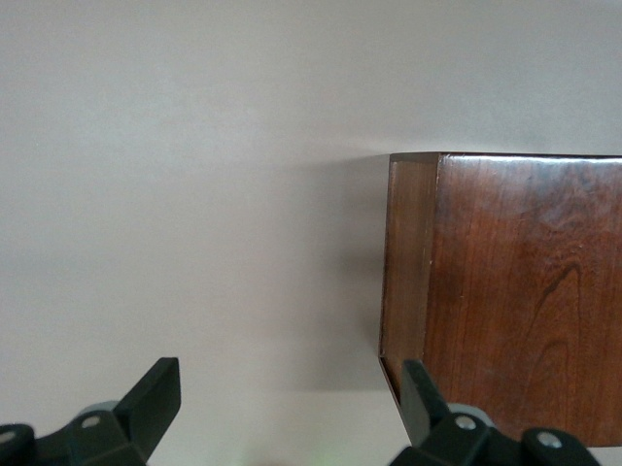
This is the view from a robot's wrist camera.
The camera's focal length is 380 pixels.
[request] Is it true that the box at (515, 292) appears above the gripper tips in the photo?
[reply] Yes.
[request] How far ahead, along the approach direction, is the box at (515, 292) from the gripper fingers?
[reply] Something like 24.2 centimeters.
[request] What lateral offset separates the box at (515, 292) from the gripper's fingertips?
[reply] 22.9 centimeters right or so.
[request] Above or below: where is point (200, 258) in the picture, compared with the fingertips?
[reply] In the picture, point (200, 258) is above the fingertips.
